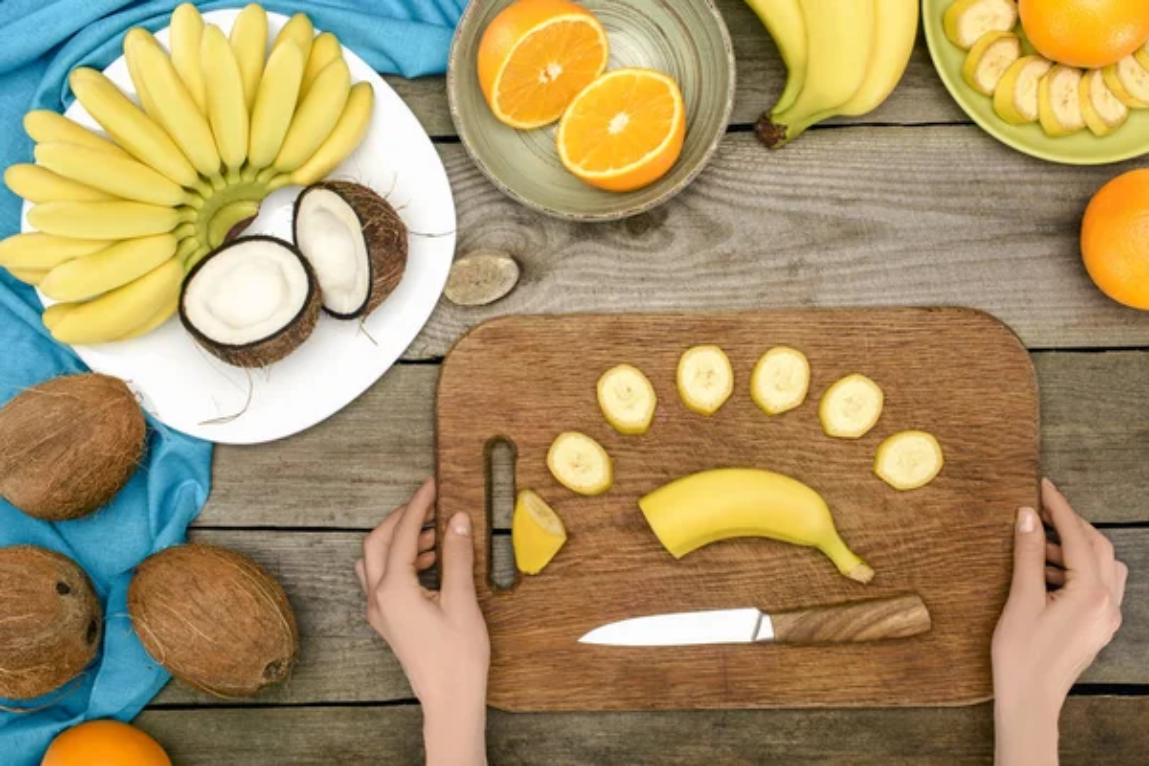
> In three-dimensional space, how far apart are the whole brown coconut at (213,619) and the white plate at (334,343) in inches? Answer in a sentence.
A string stretched from the whole brown coconut at (213,619) to the white plate at (334,343) would measure 7.4 in.
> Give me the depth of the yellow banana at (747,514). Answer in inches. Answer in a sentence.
In camera coordinates, the yellow banana at (747,514) has a depth of 37.2 in.
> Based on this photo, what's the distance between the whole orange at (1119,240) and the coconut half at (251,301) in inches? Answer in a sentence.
A string stretched from the whole orange at (1119,240) to the coconut half at (251,301) would measure 20.6 in.
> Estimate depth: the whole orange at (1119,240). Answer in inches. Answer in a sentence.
The whole orange at (1119,240) has a depth from the camera of 36.4 in.
